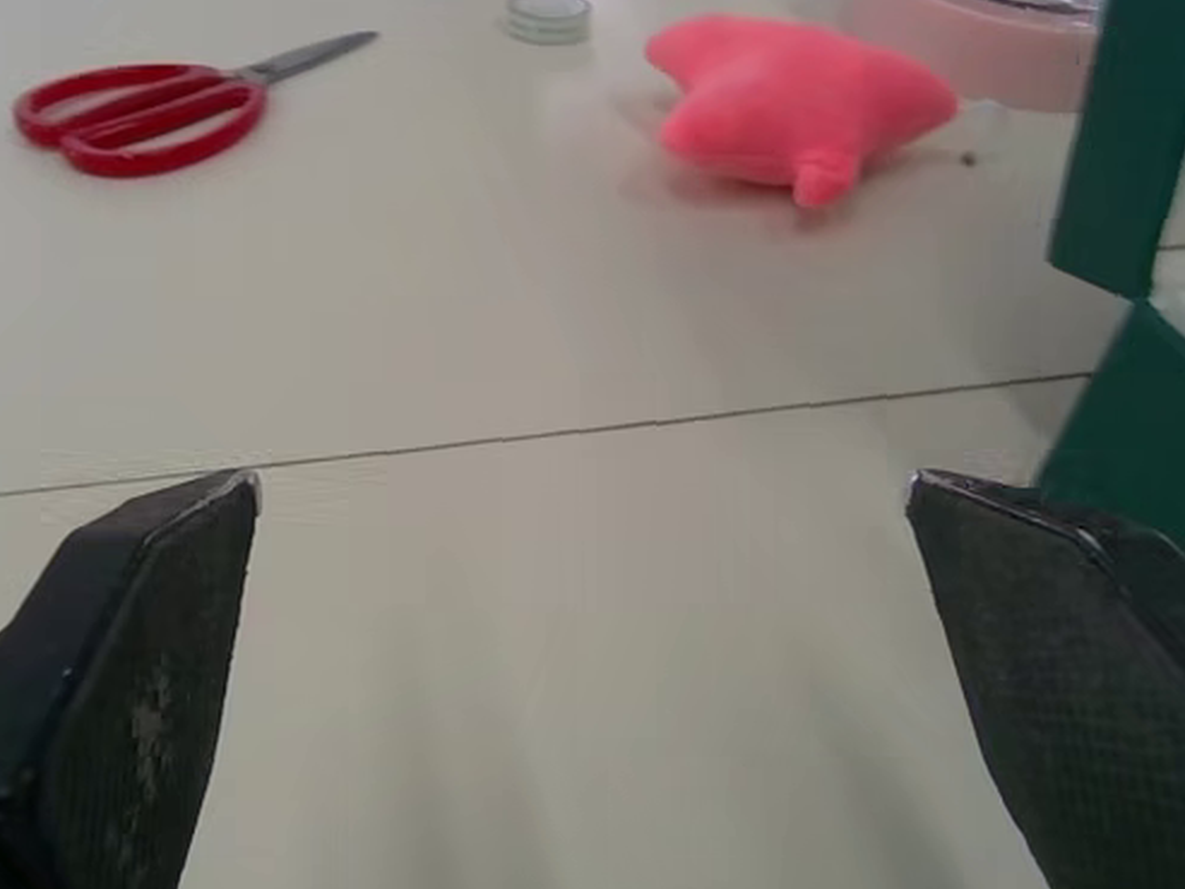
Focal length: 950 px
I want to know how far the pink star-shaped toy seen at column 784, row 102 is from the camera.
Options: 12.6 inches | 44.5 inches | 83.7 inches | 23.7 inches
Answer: 12.6 inches
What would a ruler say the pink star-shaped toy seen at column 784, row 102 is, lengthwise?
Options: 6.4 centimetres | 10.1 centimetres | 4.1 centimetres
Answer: 10.1 centimetres
